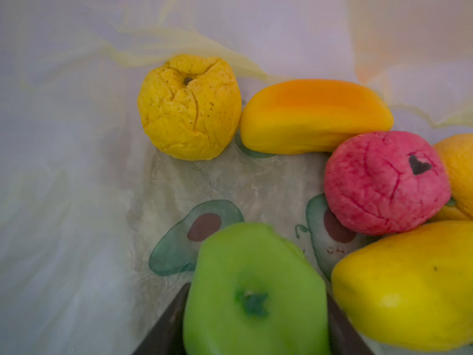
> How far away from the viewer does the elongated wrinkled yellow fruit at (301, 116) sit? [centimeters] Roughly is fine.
Roughly 15 centimeters.
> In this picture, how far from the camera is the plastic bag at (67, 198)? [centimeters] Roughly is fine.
Roughly 15 centimeters.
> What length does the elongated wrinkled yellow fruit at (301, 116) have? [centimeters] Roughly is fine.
Roughly 11 centimeters.
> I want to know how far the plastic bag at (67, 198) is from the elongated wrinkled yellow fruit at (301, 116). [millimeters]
Roughly 173 millimeters.
